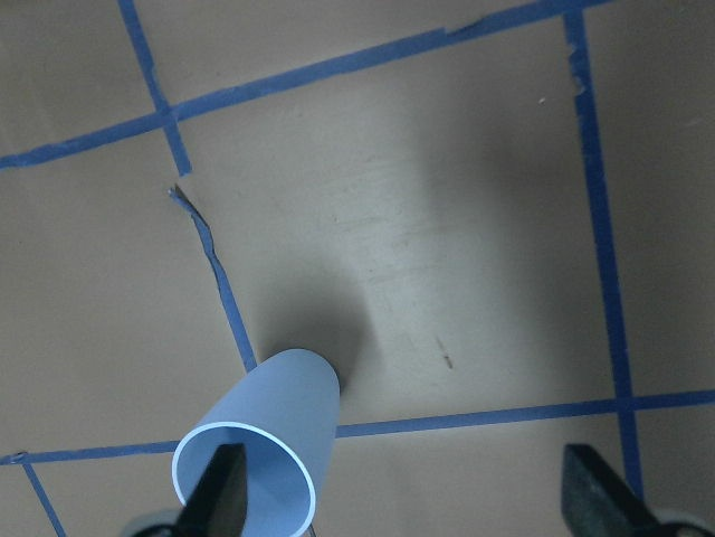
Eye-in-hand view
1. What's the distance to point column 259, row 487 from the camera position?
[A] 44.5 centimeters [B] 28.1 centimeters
B
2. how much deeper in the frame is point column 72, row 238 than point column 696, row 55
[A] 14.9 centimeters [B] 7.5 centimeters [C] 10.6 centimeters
C
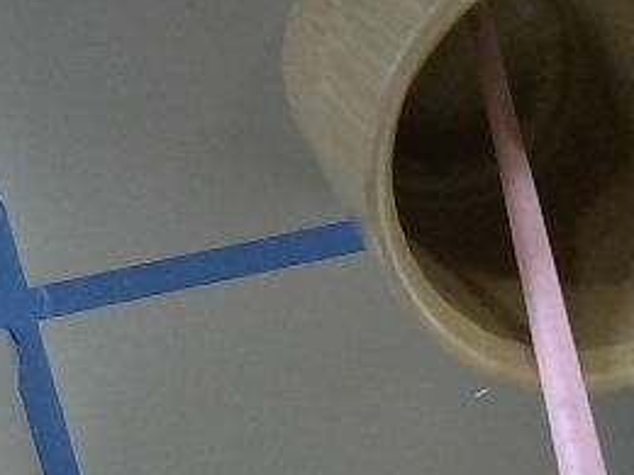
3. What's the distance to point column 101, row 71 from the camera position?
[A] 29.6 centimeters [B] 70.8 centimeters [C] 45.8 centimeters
A
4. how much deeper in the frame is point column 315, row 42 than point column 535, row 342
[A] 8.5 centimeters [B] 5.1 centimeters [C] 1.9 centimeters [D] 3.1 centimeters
B
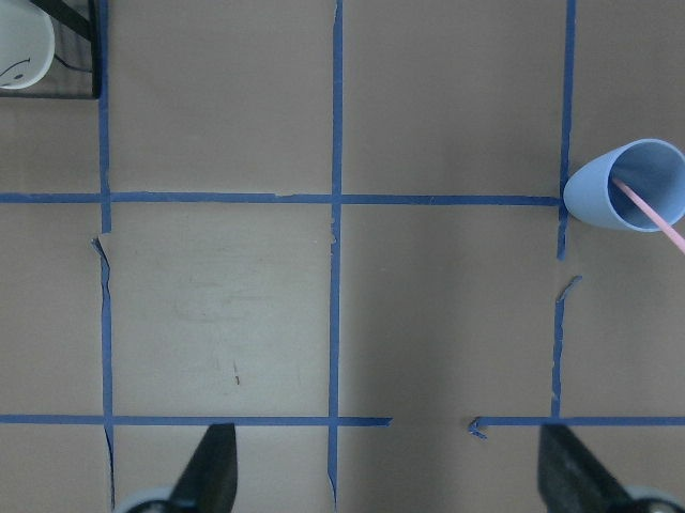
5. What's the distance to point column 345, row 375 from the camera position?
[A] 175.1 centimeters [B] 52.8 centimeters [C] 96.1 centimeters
B
